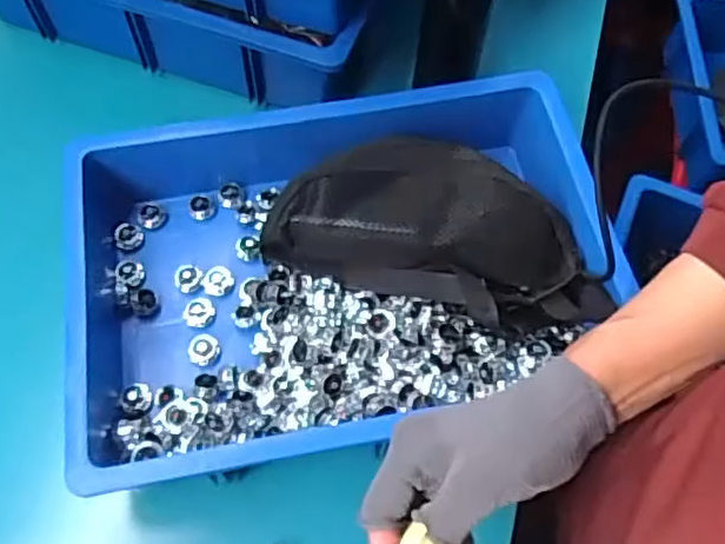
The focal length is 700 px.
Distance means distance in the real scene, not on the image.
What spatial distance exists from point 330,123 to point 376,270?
14.1 centimetres

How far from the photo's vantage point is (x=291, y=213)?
600 millimetres

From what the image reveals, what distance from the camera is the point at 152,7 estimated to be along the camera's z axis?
63.2cm

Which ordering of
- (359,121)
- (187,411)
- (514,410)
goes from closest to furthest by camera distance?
(514,410), (187,411), (359,121)

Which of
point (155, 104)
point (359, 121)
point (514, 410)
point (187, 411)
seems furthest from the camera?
point (155, 104)

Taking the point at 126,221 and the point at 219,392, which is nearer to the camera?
the point at 219,392

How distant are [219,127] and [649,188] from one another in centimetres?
53.7

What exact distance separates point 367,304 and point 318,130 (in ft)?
0.548

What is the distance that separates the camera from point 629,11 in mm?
1317

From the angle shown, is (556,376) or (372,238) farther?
(372,238)

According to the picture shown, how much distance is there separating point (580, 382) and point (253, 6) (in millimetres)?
441

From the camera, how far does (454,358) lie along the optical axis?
579 mm

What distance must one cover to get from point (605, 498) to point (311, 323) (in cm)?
27.1

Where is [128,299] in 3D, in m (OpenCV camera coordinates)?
(-0.209, 0.025, 0.613)

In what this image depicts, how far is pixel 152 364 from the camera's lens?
2.020 ft

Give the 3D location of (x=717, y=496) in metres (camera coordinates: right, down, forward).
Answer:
(0.141, 0.089, 0.286)

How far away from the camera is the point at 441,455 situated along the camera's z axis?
38.0 cm

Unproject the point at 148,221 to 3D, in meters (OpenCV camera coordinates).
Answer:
(-0.203, -0.048, 0.652)

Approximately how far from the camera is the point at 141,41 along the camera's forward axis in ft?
2.260

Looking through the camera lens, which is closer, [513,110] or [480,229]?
[480,229]

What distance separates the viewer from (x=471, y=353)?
58.2cm

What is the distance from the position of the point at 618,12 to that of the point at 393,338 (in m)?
1.012

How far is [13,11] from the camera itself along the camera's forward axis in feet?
2.436
